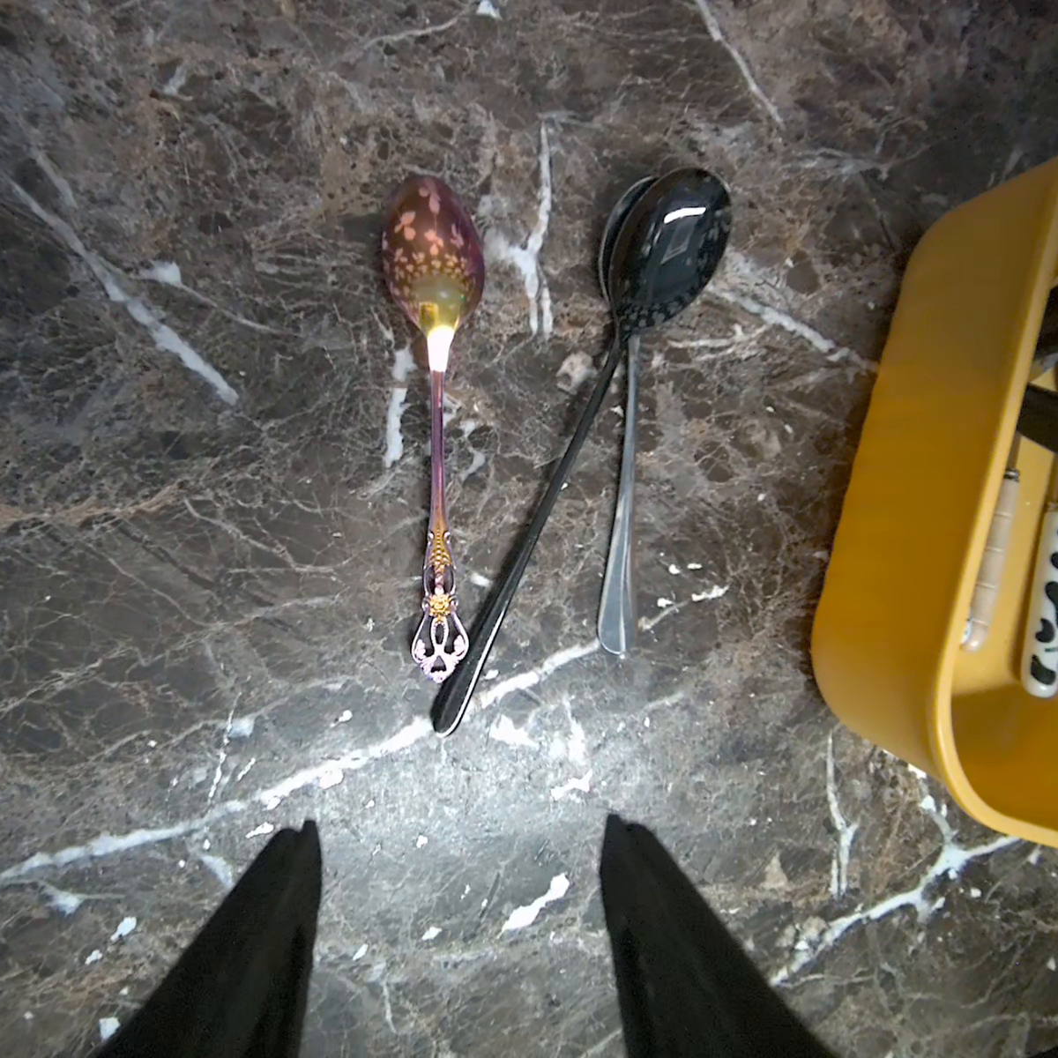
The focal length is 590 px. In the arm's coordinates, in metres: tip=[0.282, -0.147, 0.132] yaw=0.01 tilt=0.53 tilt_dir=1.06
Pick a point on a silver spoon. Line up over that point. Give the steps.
Silver spoon: at (622, 549)
Spot straight below the gripper: (357, 660)
Error right in the image ≈ 0.103 m
Error up in the image ≈ 0.035 m
Image right, in the arm's axes = (cos(yaw), sin(yaw)) = (cos(0.01), sin(0.01)) = (1.000, 0.010)
Image up, in the arm's axes = (-sin(yaw), cos(yaw)) = (-0.010, 1.000)
Move = error right × image right + error up × image up = 0.103 × (1.000, 0.010) + 0.035 × (-0.010, 1.000) = (0.103, 0.036) m
Target = tip + move = (0.282, -0.147) + (0.103, 0.036) = (0.385, -0.111) m
Length of the move = √(0.103² + 0.036²) = 0.109 m
Lined up before moving (within 0.02 m)? 0.109 ≥ 0.02, so no
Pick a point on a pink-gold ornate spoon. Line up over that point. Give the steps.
Pink-gold ornate spoon: at (433, 273)
Spot straight below the gripper: (357, 660)
Error right in the image ≈ 0.022 m
Error up in the image ≈ 0.122 m
Image right, in the arm's axes = (cos(yaw), sin(yaw)) = (cos(0.01), sin(0.01)) = (1.000, 0.010)
Image up, in the arm's axes = (-sin(yaw), cos(yaw)) = (-0.010, 1.000)
Move = error right × image right + error up × image up = 0.022 × (1.000, 0.010) + 0.122 × (-0.010, 1.000) = (0.021, 0.122) m
Target = tip + move = (0.282, -0.147) + (0.021, 0.122) = (0.303, -0.025) m
Length of the move = √(0.021² + 0.122²) = 0.124 m
Lined up before moving (within 0.02 m)? 0.124 ≥ 0.02, so no
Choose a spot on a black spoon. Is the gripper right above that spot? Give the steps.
Black spoon: at (673, 241)
Spot straight below the gripper: (357, 660)
Error right in the image ≈ 0.105 m
Error up in the image ≈ 0.137 m
Image right, in the arm's axes = (cos(yaw), sin(yaw)) = (cos(0.01), sin(0.01)) = (1.000, 0.010)
Image up, in the arm's axes = (-sin(yaw), cos(yaw)) = (-0.010, 1.000)
Move = error right × image right + error up × image up = 0.105 × (1.000, 0.010) + 0.137 × (-0.010, 1.000) = (0.104, 0.138) m
Target = tip + move = (0.282, -0.147) + (0.104, 0.138) = (0.386, -0.009) m
Length of the move = √(0.104² + 0.138²) = 0.173 m
Lined up (within 0.02 m)? 0.173 ≥ 0.02, so no
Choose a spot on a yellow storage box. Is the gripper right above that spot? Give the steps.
Yellow storage box: at (903, 512)
Spot straight below the gripper: (357, 660)
Error right in the image ≈ 0.198 m
Error up in the image ≈ 0.048 m
Image right, in the arm's axes = (cos(yaw), sin(yaw)) = (cos(0.01), sin(0.01)) = (1.000, 0.010)
Image up, in the arm's axes = (-sin(yaw), cos(yaw)) = (-0.010, 1.000)
Move = error right × image right + error up × image up = 0.198 × (1.000, 0.010) + 0.048 × (-0.010, 1.000) = (0.198, 0.050) m
Target = tip + move = (0.282, -0.147) + (0.198, 0.050) = (0.480, -0.097) m
Length of the move = √(0.198² + 0.050²) = 0.204 m
Lined up (within 0.02 m)? 0.204 ≥ 0.02, so no
